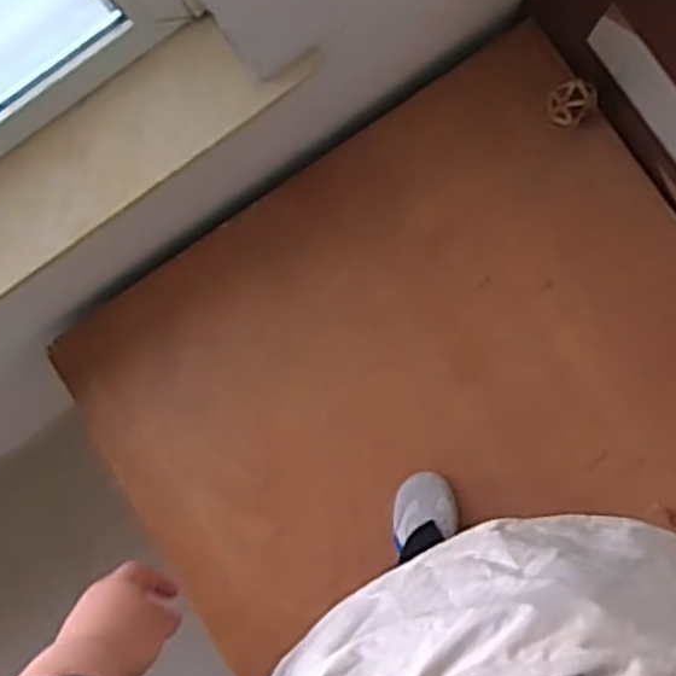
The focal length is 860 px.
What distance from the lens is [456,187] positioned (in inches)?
55.42

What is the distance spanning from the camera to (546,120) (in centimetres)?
135.3

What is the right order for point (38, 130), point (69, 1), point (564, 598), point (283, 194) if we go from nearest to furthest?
point (564, 598), point (38, 130), point (69, 1), point (283, 194)

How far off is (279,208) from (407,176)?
0.734 feet

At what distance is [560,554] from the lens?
0.54m

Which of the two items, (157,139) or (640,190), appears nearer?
(157,139)

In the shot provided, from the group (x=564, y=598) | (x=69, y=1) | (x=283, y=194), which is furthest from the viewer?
(x=283, y=194)

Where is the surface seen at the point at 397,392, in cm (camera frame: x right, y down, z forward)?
(9.8, 9.0, 140.4)

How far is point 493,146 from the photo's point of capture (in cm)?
139.0

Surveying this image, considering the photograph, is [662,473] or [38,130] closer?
[38,130]

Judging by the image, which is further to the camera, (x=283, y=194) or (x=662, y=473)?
(x=283, y=194)

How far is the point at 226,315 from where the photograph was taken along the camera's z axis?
144.1cm

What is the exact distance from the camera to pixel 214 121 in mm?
1178

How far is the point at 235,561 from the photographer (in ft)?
4.46

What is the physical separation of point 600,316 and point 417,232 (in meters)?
0.33

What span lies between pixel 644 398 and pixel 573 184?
0.35 metres

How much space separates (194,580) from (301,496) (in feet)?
0.68

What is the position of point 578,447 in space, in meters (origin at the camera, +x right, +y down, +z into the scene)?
(0.374, 0.170, 1.328)

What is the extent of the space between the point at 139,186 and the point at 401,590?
2.568 feet

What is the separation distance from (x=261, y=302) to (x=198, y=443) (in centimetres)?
25.4

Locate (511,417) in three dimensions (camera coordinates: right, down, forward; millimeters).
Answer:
(275, 126, 1362)

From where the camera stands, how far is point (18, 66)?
128.4 cm

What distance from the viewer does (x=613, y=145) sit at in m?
1.32
